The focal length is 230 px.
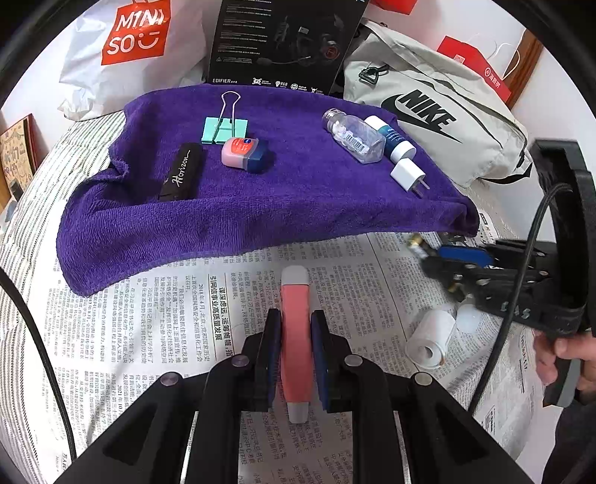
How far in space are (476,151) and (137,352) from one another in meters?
0.475

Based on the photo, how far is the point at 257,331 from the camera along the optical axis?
11.9 cm

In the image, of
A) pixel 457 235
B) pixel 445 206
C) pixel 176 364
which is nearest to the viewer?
pixel 176 364

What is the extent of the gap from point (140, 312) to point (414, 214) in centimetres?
21.0

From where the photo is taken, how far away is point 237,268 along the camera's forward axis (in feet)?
0.448

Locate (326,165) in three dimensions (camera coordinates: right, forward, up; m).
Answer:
(0.028, 0.219, 0.077)

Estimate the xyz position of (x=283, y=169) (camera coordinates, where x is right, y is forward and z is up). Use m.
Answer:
(-0.012, 0.195, 0.064)

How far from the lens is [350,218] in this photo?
0.154 m

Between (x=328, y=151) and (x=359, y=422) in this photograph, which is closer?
(x=359, y=422)

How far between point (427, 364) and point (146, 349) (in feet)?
0.580

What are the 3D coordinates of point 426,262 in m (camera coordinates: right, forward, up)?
(0.110, 0.175, -0.016)

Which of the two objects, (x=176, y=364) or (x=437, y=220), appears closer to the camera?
(x=176, y=364)

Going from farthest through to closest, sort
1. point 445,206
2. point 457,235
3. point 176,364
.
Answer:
point 457,235 → point 445,206 → point 176,364

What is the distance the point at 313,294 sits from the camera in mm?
141

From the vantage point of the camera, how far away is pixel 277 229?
140 millimetres

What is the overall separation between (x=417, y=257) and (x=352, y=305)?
0.090 m

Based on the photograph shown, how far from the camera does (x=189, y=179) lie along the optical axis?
14.9cm

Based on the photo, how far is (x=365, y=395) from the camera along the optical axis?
2.25 inches

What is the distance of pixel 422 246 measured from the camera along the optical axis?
0.613ft

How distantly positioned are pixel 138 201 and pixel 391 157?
0.273m

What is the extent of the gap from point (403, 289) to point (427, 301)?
0.026 m

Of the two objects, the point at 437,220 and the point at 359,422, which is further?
the point at 437,220

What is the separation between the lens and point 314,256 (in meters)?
0.158
